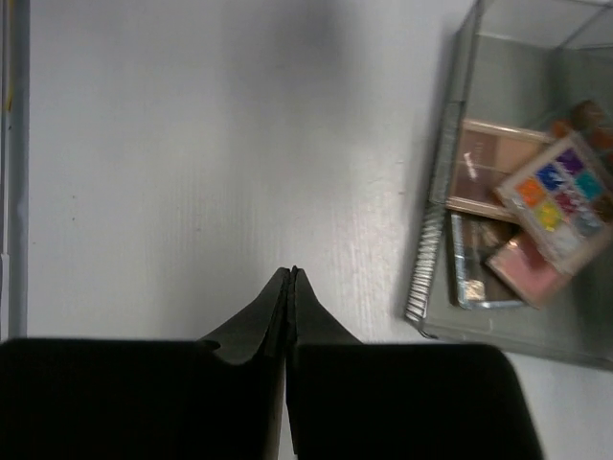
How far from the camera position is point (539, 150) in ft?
0.866

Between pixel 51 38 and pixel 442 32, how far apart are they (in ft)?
1.045

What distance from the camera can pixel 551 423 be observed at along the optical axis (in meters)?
0.277

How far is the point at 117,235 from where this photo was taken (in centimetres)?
28.9

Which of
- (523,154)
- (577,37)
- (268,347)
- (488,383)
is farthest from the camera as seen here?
(577,37)

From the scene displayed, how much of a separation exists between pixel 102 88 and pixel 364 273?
0.255 meters

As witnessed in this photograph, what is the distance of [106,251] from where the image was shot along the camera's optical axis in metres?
0.288

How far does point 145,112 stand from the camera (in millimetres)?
297

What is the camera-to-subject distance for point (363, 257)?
0.288 metres

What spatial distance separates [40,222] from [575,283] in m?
0.416

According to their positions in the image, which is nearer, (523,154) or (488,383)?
(488,383)

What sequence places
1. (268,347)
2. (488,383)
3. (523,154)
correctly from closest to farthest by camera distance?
(488,383), (268,347), (523,154)

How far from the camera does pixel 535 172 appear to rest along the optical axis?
25.0 centimetres

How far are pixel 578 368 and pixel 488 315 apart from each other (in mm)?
77

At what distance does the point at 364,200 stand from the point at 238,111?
0.122 meters

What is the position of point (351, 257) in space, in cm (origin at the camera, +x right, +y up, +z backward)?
(3.5, -1.7, -28.8)

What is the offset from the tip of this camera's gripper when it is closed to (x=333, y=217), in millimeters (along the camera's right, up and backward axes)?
(27, 31, -141)

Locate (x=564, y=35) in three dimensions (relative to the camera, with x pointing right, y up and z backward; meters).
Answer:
(0.205, 0.159, -0.296)

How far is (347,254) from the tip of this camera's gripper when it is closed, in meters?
0.143

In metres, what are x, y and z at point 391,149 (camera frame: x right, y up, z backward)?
(0.066, 0.067, -0.294)

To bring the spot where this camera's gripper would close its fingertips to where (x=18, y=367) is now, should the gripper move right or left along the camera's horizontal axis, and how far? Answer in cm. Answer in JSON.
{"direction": "left", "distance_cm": 1.9}

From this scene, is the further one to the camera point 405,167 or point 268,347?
point 405,167

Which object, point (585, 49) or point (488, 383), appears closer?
point (488, 383)

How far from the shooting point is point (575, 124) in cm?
28.0

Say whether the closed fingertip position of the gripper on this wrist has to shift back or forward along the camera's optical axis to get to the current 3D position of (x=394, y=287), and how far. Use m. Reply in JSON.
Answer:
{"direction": "forward", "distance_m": 0.136}

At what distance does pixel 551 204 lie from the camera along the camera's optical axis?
0.807 ft

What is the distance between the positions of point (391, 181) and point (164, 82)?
197 mm
